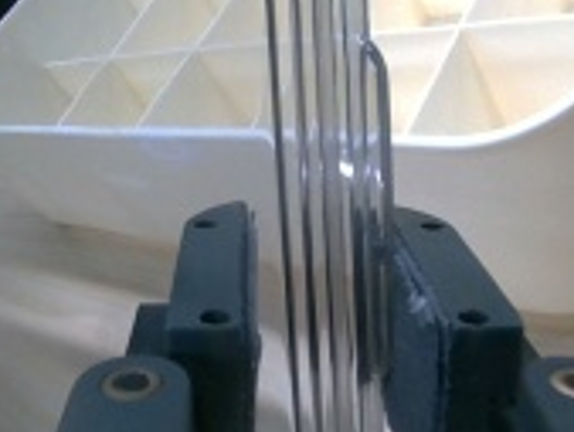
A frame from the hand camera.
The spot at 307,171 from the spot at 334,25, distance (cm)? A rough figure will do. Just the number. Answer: 2
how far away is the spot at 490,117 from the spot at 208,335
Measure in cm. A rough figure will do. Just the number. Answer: 17
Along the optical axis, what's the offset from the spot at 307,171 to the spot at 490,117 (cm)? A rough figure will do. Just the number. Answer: 13
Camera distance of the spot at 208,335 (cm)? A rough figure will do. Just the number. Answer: 7
